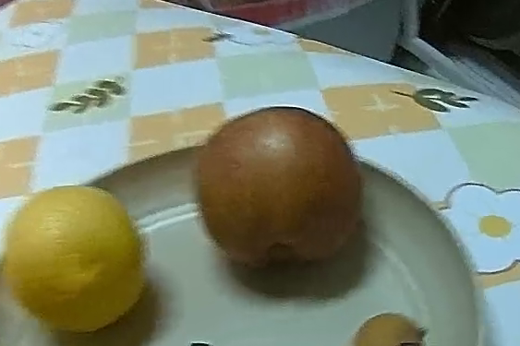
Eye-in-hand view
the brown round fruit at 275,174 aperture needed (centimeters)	6.1
